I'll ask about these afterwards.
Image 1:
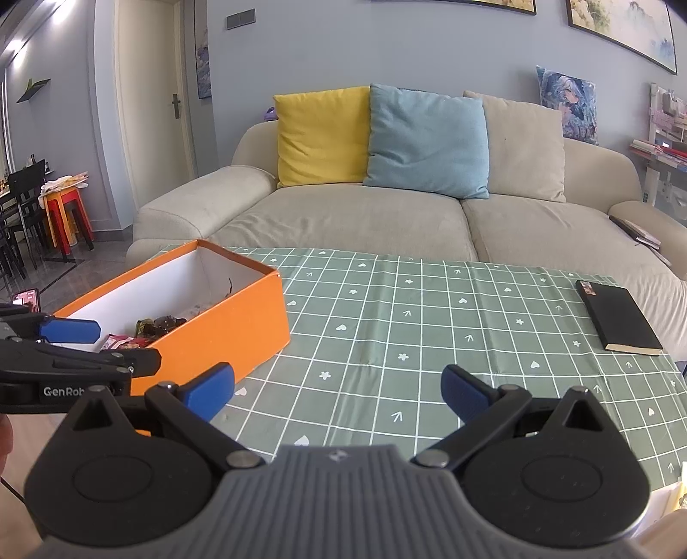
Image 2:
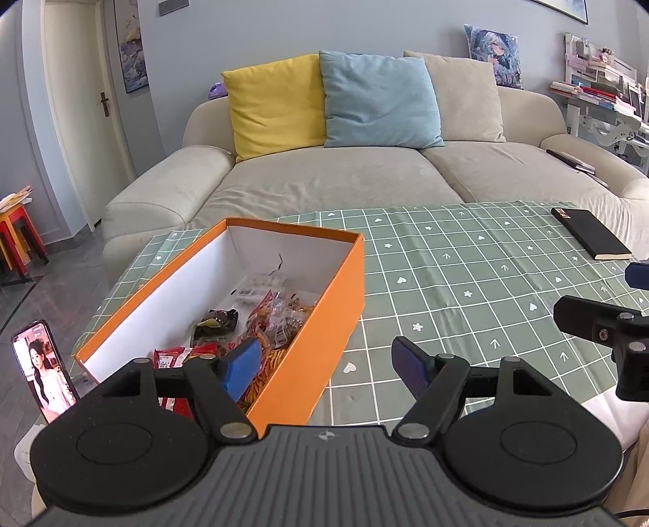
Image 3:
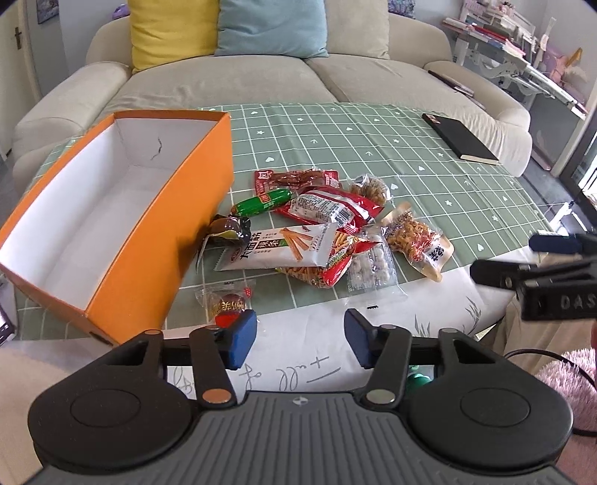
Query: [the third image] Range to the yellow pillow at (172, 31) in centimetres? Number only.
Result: 75.3
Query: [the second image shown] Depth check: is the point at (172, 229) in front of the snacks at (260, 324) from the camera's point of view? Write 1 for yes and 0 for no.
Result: 0
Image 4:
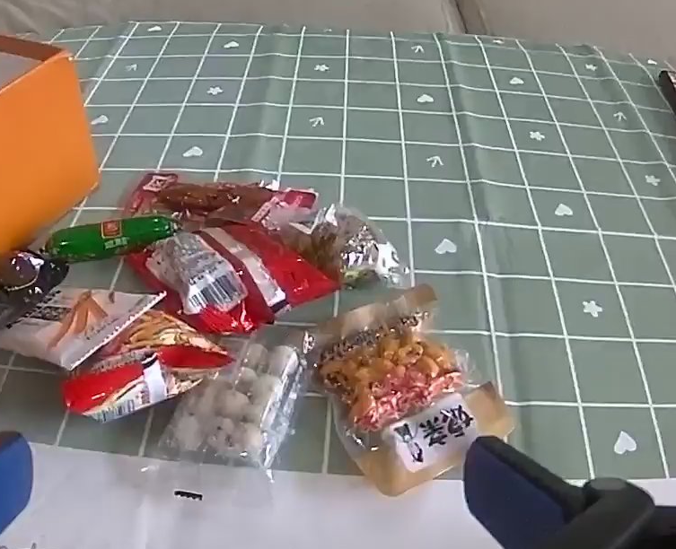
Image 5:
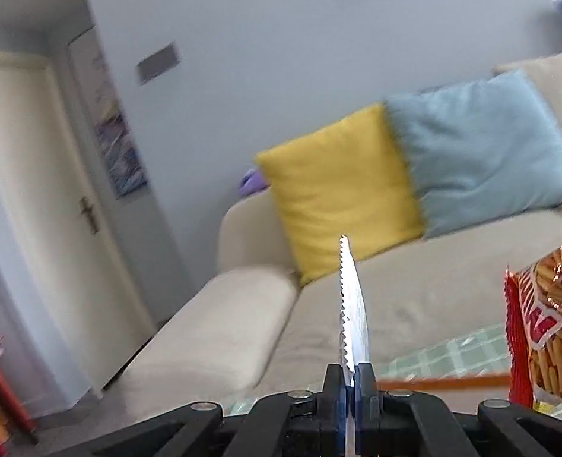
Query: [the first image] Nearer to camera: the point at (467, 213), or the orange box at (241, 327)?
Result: orange box at (241, 327)
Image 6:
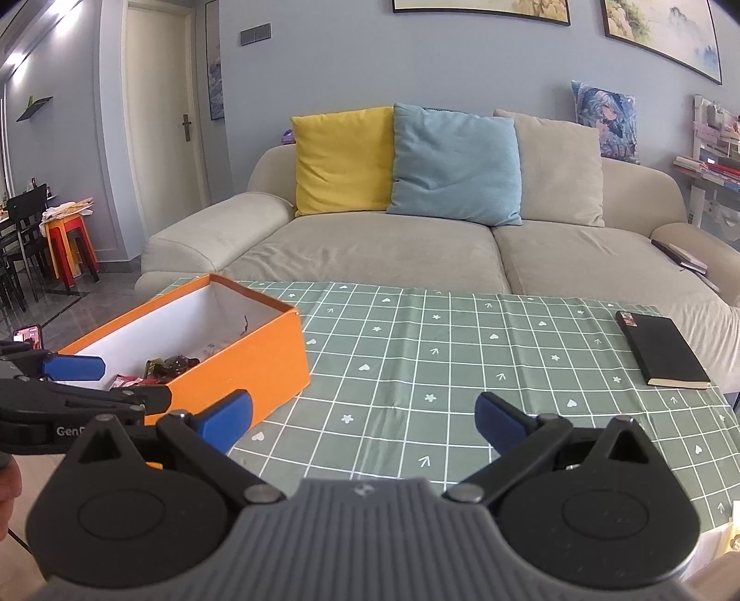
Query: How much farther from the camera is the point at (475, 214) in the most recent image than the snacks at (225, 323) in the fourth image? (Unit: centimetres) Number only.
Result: 65.9
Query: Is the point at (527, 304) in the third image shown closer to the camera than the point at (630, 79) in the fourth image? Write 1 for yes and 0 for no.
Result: 1
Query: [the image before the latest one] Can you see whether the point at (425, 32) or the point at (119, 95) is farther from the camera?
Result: point at (119, 95)
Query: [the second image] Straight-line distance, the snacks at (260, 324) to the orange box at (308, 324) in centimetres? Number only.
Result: 10.5
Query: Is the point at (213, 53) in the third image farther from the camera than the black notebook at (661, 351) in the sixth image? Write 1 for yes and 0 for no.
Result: 1
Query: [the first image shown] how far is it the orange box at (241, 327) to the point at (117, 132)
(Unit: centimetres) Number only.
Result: 230.2
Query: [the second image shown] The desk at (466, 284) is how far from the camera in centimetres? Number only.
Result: 43.2
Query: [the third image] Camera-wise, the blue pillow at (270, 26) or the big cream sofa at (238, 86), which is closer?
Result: big cream sofa
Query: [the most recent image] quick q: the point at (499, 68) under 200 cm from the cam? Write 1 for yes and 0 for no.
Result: 1
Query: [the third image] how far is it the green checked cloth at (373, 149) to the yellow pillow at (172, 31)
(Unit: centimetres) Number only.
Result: 95.5
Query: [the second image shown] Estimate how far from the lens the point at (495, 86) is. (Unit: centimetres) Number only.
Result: 100.8
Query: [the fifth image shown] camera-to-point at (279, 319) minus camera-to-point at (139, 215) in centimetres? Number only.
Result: -166.3
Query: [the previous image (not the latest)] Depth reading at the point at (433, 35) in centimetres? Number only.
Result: 132.7
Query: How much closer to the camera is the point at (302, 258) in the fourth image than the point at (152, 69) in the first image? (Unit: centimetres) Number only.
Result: 142.6
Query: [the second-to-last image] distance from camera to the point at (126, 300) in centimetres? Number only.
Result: 276.8
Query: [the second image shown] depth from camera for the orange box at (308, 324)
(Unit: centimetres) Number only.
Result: 24.5
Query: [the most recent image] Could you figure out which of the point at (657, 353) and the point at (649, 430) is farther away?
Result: point at (657, 353)
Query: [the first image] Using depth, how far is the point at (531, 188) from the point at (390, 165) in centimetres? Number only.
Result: 53.3
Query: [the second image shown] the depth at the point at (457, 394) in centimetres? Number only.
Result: 7.5
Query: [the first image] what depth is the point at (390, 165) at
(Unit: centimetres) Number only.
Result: 104.7
